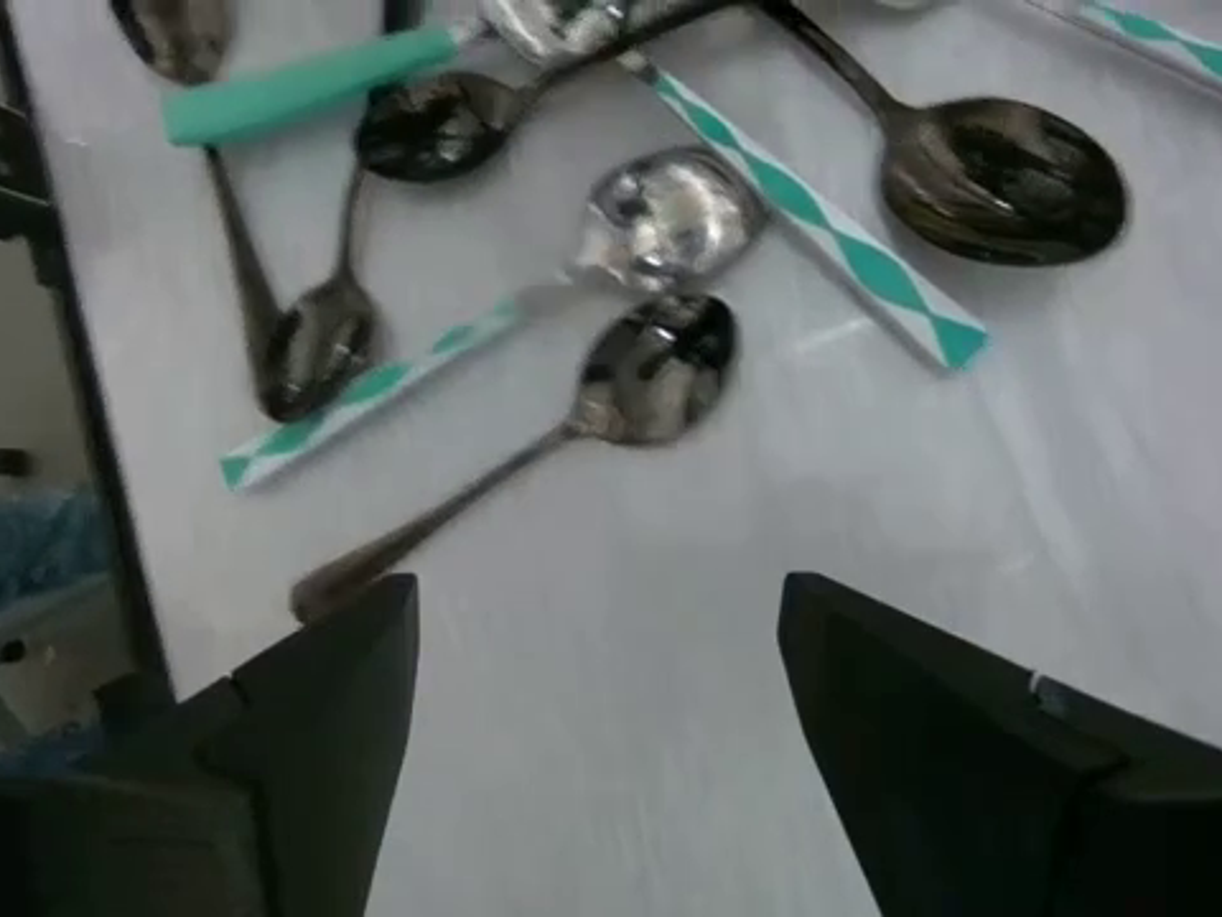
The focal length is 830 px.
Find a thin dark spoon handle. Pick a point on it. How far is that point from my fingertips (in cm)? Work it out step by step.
Where the fingertips would meet: at (597, 604), depth ≈ 10.9 cm
Thin dark spoon handle: at (342, 574), depth ≈ 27.9 cm
Ahead = object depth − fingertip depth = 27.9 − 10.9 = 17.0 cm
Right of the fingertips ≈ -7.0 cm
Down from the fingertips ≈ 1.9 cm
Total distance = √(ahead² + right² + down²) = √(17.0² + (-7.0)² + 1.9²) = 18.5 cm
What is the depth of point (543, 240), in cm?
26.6
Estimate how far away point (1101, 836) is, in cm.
5.6
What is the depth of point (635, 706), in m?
0.249
